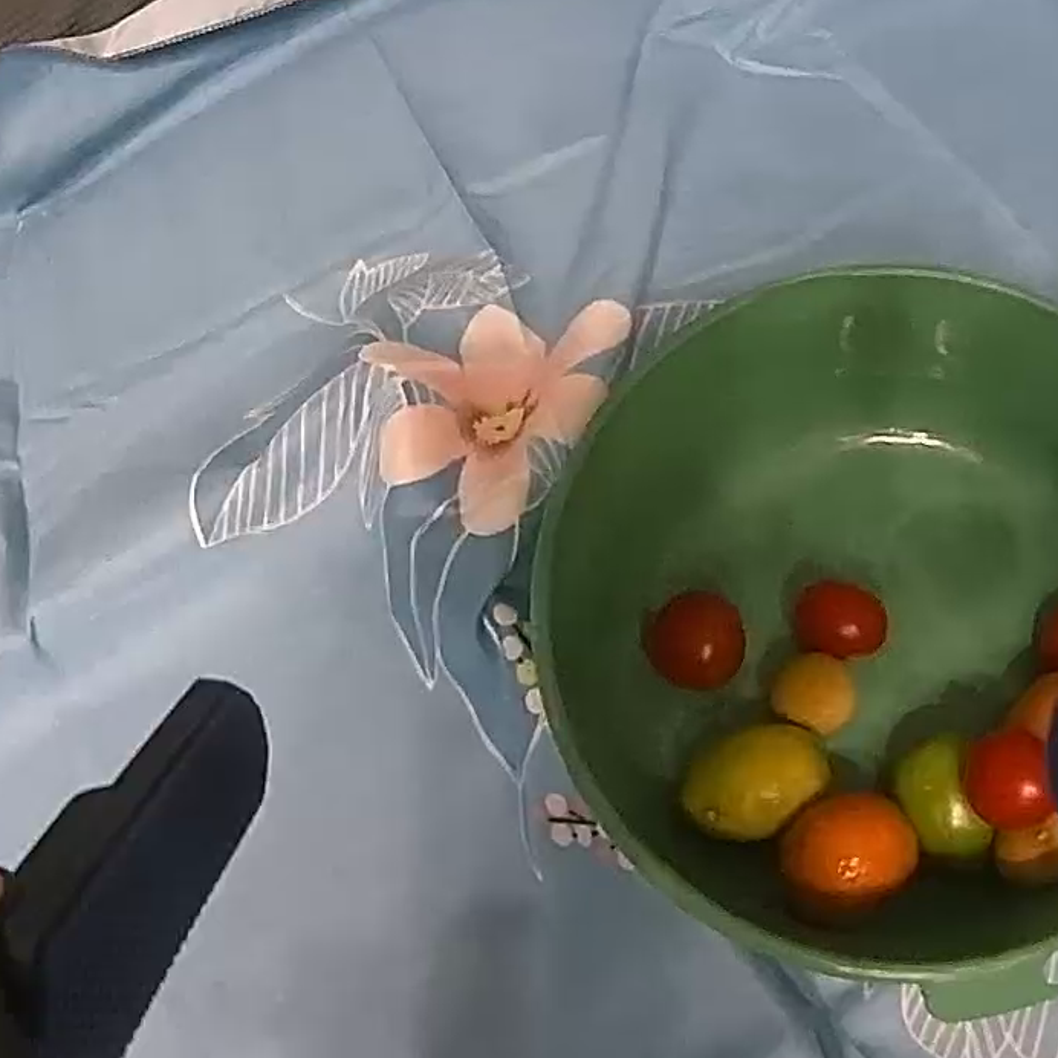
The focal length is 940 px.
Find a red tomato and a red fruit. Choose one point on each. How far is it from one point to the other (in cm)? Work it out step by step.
Red tomato: at (838, 621), depth ≈ 29.3 cm
Red fruit: at (694, 635), depth ≈ 28.6 cm
Difference across the image ≈ 4.6 cm
Depth difference = 29.3 - 28.6 = 0.7 cm
Distance = √(difference across the image² + depth difference²) = √(4.6² + 0.7²) = 4.7 cm
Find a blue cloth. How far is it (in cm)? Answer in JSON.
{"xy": [49, 407], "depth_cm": 36.9}
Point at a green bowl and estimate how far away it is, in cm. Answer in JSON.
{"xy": [941, 441], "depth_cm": 32.5}
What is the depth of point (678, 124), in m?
0.409
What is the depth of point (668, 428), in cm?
28.8
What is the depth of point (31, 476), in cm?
34.8
